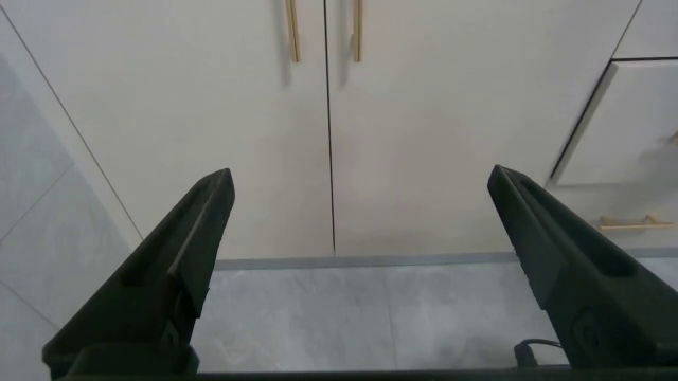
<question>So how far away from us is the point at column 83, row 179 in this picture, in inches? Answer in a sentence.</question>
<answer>Looking through the camera, the point at column 83, row 179 is about 24.2 inches away.</answer>
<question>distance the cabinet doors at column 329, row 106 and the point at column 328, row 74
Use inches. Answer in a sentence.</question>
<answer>The actual distance between the cabinet doors at column 329, row 106 and the point at column 328, row 74 is close to 2.0 inches.</answer>
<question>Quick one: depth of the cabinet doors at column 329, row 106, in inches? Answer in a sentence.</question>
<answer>Seen from the camera, the cabinet doors at column 329, row 106 lies at a depth of 21.1 inches.</answer>
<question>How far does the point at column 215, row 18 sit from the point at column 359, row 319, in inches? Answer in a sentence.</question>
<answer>The estimated distance from the point at column 215, row 18 to the point at column 359, row 319 is 25.8 inches.</answer>
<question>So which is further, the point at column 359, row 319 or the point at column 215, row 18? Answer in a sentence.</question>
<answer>Of the point at column 359, row 319 and the point at column 215, row 18, the one sitting further away is the point at column 359, row 319.</answer>
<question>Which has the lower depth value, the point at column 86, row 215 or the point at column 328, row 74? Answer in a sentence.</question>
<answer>In this photo, of the point at column 86, row 215 and the point at column 328, row 74, the one closer to the camera is the point at column 328, row 74.</answer>
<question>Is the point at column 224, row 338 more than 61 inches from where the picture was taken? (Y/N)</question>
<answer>N</answer>
